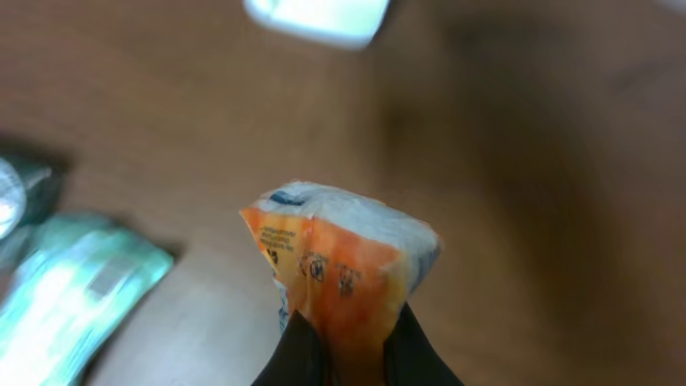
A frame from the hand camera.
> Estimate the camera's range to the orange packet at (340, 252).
From where the picture was taken, the orange packet at (340, 252) is about 3.0 in away.
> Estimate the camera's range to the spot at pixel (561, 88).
From where the picture was taken, the spot at pixel (561, 88) is about 10.4 in away.
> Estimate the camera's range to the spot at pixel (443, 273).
From where the picture was taken, the spot at pixel (443, 273) is about 9.8 in away.
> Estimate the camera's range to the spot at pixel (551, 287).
From where the picture was taken, the spot at pixel (551, 287) is about 10.1 in away.
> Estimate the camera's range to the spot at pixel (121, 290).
From where the picture was taken, the spot at pixel (121, 290) is about 8.0 in away.
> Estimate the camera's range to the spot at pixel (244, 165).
From where the picture was taken, the spot at pixel (244, 165) is about 9.4 in away.
